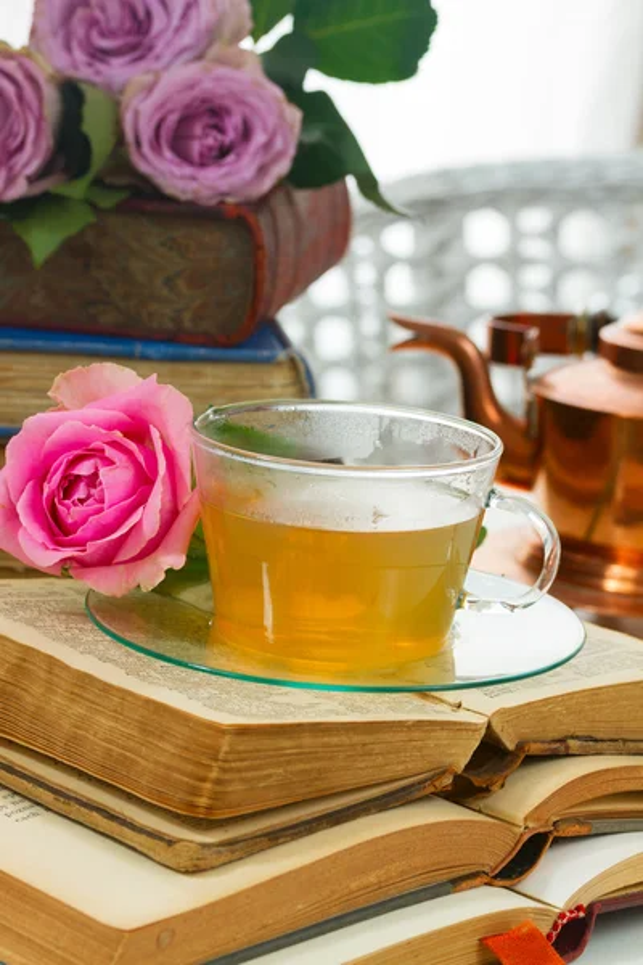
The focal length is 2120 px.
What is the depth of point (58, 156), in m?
0.821
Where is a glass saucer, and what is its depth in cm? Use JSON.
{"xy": [444, 671], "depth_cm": 63.4}
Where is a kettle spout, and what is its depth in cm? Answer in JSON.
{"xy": [478, 394], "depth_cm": 87.8}
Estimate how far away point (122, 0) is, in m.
0.805
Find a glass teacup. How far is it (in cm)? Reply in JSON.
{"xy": [346, 529], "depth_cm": 62.1}
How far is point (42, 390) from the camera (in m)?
0.809
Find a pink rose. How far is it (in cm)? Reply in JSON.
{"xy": [211, 131], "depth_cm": 81.3}
